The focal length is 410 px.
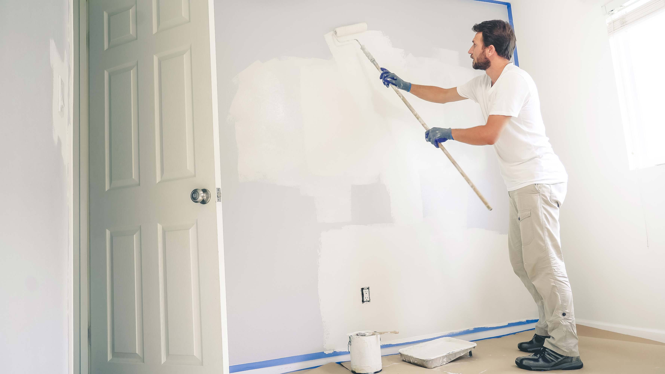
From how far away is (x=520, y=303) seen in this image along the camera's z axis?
2.69 metres

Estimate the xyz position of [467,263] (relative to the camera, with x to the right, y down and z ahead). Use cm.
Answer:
(85, 49, 261)

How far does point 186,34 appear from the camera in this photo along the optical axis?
1.79 meters

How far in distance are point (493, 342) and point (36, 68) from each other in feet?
8.35

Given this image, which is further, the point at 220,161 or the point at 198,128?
the point at 220,161

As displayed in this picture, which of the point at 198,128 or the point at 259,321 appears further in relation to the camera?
the point at 259,321

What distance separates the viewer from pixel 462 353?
2.14 m

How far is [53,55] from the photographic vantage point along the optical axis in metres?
1.35

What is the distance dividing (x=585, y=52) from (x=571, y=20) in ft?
0.80

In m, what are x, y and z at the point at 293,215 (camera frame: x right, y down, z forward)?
(-0.21, 0.16, 2.28)

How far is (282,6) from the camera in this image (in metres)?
2.41

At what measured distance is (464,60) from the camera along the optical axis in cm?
281

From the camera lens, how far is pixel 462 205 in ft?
8.73

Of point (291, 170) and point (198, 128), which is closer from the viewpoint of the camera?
point (198, 128)

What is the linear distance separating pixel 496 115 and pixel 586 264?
1.37m

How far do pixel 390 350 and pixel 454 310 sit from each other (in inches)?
19.2

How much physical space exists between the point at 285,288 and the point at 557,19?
2433mm

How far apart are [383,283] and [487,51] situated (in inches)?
54.0

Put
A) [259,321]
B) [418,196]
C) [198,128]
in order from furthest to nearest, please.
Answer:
1. [418,196]
2. [259,321]
3. [198,128]

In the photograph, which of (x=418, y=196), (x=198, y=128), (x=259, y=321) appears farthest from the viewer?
(x=418, y=196)

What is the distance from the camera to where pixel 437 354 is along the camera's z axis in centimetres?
208

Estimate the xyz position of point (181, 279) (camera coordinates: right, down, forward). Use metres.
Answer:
(-0.61, 0.38, 1.68)

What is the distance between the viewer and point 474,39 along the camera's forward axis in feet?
7.11
